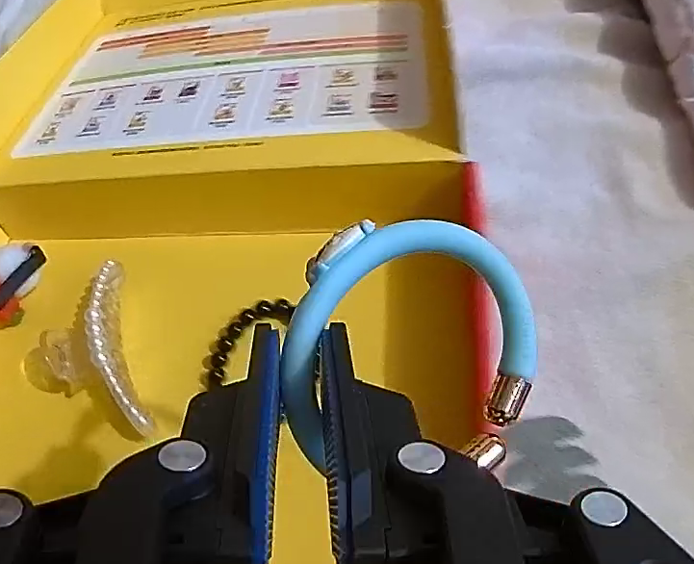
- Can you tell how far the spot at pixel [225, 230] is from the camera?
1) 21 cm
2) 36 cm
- 2
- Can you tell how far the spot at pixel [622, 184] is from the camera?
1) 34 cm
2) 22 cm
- 1
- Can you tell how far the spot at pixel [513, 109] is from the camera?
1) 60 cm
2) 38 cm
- 2
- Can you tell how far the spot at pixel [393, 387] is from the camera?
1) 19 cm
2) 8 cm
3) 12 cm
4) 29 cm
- 4
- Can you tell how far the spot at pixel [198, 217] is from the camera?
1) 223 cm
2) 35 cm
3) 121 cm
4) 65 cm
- 2
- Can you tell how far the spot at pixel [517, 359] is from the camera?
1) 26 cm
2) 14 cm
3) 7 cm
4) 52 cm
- 2
